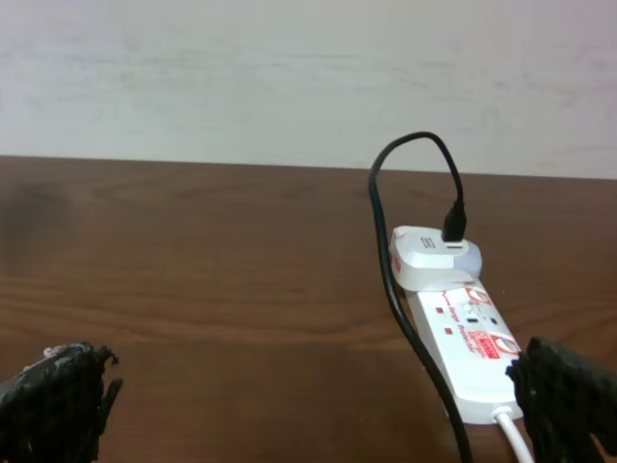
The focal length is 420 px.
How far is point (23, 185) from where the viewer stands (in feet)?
1.73

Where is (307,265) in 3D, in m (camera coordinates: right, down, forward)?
(-0.001, 0.033, 0.403)

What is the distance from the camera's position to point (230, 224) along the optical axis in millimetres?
464

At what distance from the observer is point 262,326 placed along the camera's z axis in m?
0.33

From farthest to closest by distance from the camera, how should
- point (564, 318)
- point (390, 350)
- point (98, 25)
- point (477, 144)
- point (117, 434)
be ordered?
point (477, 144), point (98, 25), point (564, 318), point (390, 350), point (117, 434)

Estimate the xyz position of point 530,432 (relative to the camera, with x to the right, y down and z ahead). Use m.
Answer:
(0.045, 0.041, 0.085)

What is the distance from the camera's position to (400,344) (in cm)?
32.2

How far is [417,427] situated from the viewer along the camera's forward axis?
0.26m

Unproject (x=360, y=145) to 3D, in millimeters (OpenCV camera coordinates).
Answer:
(76, -124, 607)

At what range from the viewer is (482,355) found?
287 millimetres

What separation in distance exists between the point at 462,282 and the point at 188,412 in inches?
9.15

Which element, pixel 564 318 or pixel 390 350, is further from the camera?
pixel 564 318

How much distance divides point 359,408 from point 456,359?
0.07 m

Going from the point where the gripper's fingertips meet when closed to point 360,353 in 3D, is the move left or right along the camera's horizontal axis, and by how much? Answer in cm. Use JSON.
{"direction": "right", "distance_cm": 4.1}

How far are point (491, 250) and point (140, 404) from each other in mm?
360

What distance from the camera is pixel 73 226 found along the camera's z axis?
0.45 meters

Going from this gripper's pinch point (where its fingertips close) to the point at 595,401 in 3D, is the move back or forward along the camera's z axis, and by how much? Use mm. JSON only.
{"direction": "back", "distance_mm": 25}

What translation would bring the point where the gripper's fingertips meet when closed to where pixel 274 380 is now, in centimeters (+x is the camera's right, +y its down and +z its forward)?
(-2.2, 6.9, 19.5)

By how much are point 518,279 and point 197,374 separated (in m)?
0.30

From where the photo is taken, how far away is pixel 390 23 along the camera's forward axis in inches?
20.58

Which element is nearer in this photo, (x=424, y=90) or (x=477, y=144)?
(x=424, y=90)

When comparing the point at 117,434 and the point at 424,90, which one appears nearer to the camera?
the point at 117,434

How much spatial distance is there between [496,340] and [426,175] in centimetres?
33.8

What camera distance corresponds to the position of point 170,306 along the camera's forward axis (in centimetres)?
34.8

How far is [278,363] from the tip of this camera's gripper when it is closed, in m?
0.22

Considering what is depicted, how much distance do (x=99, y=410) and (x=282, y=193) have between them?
1.476 feet

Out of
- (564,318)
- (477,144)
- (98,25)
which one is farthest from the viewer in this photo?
(477,144)
